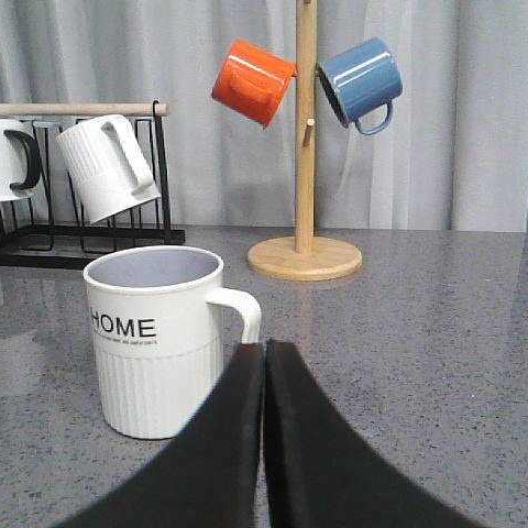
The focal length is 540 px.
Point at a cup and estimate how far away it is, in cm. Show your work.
Pixel: (157, 336)
Edge pixels: (95, 351), (260, 327)
Size in pixels = sqrt((260 - 95)**2 + (351 - 327)**2) = 167 px
Actual size ~ 9.7 cm
Depth = focal length * actual size / size in pixels = 540 * 9.7 / 167 = 31.4 cm
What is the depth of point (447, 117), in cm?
71.9
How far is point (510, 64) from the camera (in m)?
0.672
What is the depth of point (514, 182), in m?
0.713
